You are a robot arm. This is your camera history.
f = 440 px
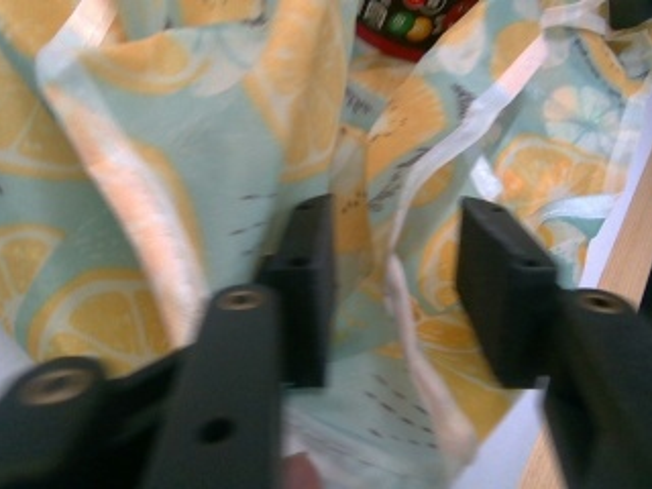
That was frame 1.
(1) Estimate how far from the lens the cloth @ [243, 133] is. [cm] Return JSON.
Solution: {"answer_cm": 9.7}
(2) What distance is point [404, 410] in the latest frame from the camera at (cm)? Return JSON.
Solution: {"answer_cm": 10.5}
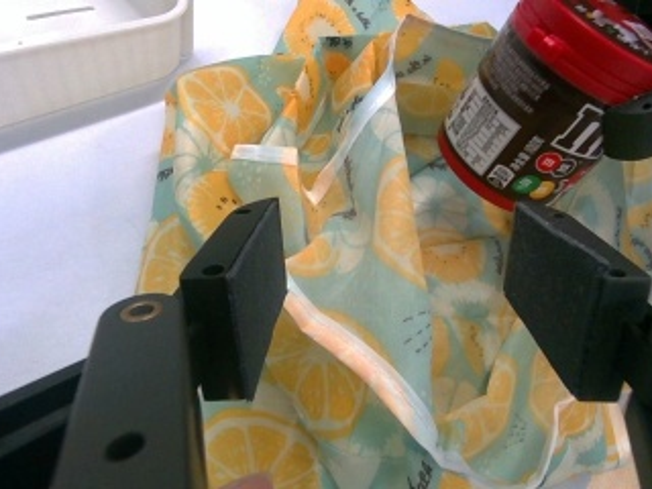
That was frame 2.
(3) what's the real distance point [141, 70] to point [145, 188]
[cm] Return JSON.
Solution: {"answer_cm": 6.9}
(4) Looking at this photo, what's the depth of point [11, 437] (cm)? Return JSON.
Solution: {"answer_cm": 6.6}
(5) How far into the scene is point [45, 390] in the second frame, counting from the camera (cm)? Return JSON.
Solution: {"answer_cm": 7.1}
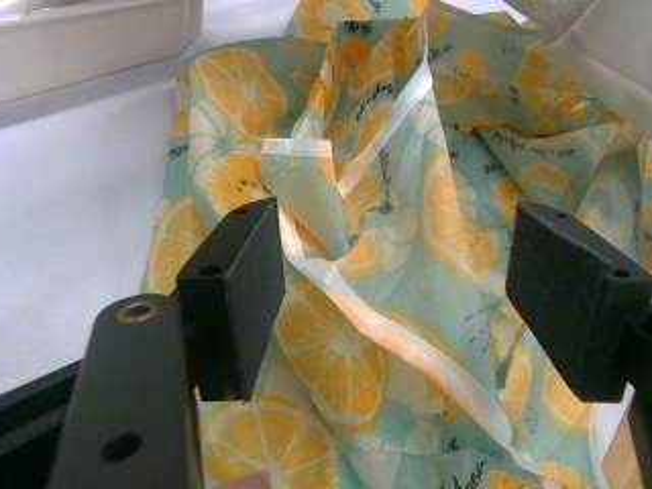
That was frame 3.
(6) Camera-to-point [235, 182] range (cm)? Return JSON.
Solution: {"answer_cm": 15.8}
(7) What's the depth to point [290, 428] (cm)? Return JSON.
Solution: {"answer_cm": 14.2}
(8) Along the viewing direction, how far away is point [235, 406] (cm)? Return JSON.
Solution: {"answer_cm": 14.3}
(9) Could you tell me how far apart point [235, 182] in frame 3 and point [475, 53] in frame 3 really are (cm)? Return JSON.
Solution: {"answer_cm": 14.0}
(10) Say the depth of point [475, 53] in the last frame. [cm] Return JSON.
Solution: {"answer_cm": 21.3}
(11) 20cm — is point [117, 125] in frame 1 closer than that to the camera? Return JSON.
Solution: {"answer": true}
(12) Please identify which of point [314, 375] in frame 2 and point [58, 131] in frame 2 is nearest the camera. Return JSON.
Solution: {"answer": "point [314, 375] in frame 2"}
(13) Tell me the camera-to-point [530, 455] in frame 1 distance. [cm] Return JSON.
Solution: {"answer_cm": 13.9}
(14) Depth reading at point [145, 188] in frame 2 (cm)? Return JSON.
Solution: {"answer_cm": 21.0}
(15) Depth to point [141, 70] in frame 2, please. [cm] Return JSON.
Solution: {"answer_cm": 23.5}
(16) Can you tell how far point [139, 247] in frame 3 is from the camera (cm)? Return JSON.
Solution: {"answer_cm": 18.5}
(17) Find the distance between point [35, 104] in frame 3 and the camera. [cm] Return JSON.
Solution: {"answer_cm": 20.9}
